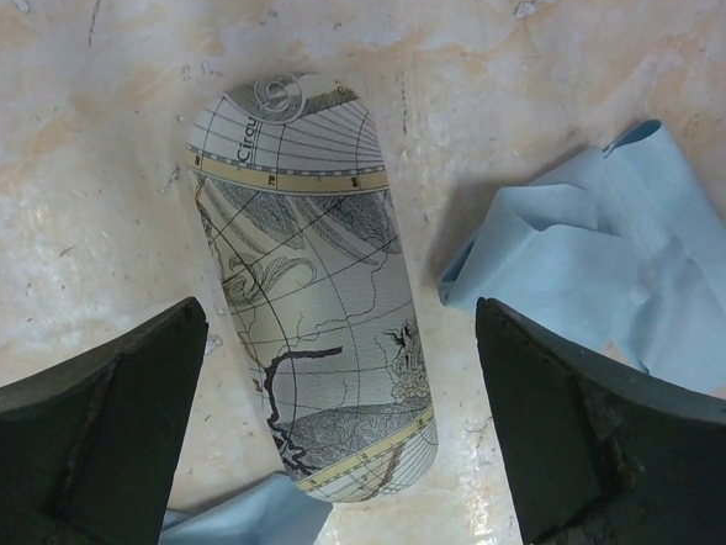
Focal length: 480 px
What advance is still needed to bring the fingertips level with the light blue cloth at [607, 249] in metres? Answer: 0.038
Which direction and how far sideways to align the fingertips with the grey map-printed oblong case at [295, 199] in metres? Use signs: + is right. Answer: -0.014
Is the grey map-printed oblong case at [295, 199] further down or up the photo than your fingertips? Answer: up
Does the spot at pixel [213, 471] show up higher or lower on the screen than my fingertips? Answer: lower
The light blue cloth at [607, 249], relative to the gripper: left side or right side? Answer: right
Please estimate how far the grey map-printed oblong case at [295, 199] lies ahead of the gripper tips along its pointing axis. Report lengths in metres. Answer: 0.020
